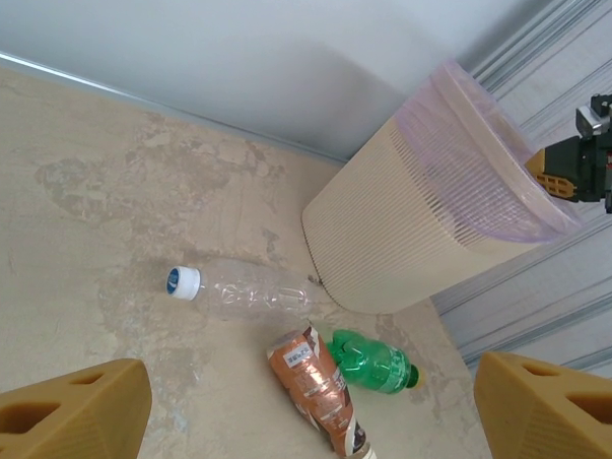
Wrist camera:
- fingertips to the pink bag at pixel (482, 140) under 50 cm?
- yep
